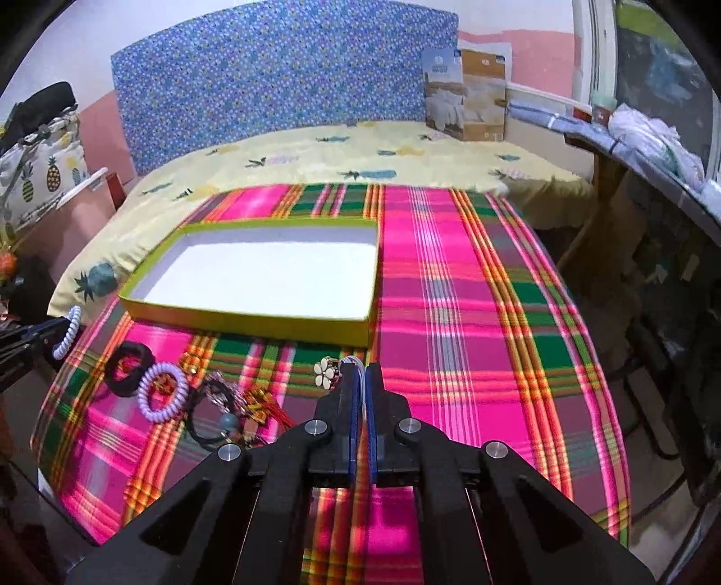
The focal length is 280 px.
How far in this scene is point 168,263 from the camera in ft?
1.012

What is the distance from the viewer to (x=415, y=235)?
33.9 centimetres

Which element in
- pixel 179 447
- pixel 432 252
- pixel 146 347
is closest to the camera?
pixel 179 447

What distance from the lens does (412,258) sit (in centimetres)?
30.3

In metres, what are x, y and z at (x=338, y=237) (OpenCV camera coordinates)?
(-0.023, -0.076, 0.318)

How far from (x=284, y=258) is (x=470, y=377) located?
229mm

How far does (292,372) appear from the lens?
204mm

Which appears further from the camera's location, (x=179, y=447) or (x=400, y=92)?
(x=400, y=92)

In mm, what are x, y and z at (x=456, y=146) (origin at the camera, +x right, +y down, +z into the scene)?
(438, -700, 1050)

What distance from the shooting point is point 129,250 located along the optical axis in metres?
0.503

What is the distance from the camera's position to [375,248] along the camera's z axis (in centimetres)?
31.3

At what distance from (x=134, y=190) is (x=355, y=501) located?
144.2 centimetres

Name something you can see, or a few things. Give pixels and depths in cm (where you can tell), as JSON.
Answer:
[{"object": "plaid cloth", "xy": [450, 292], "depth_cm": 26.2}, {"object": "black band", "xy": [128, 373]}, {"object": "white flower charm", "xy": [325, 373]}]

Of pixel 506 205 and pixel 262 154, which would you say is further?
pixel 262 154

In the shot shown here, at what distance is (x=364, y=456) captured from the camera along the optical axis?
0.510 ft

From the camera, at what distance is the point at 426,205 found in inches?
15.75

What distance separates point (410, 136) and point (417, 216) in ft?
3.505

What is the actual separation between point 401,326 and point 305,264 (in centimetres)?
13.0
